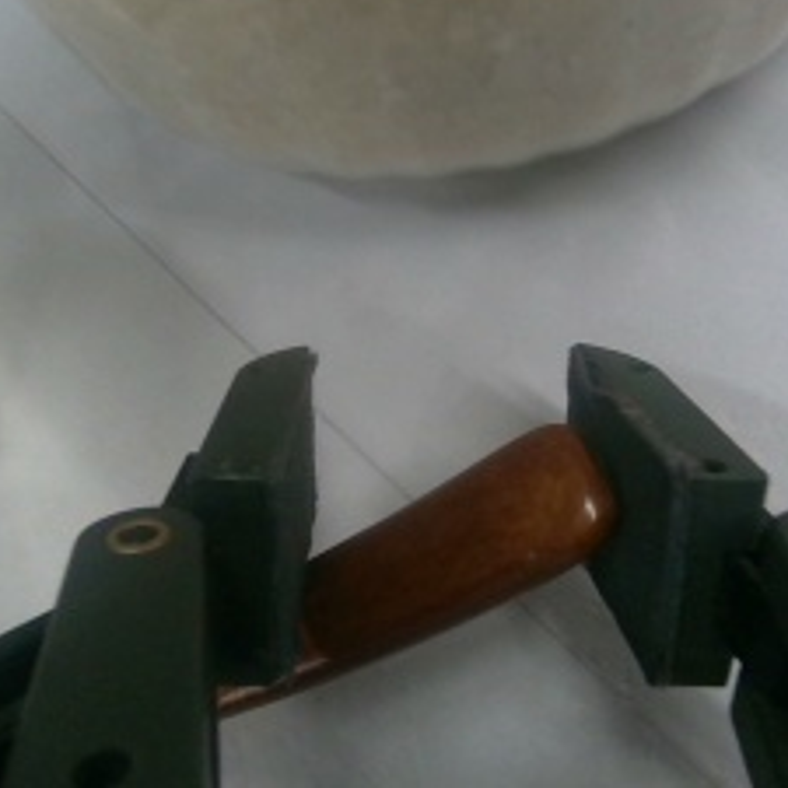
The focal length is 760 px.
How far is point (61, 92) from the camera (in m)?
0.178
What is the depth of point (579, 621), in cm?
10.7
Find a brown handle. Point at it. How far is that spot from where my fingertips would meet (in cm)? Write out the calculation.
Where the fingertips would meet: pixel (433, 411), depth ≈ 11.2 cm
Brown handle: pixel (513, 523), depth ≈ 8.2 cm
Ahead = object depth − fingertip depth = 8.2 − 11.2 = -3.0 cm
Right of the fingertips ≈ 0.6 cm
Down from the fingertips ≈ 1.0 cm
Total distance = √(ahead² + right² + down²) = √((-3.0)² + 0.6² + 1.0²) = 3.2 cm
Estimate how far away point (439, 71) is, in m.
0.095
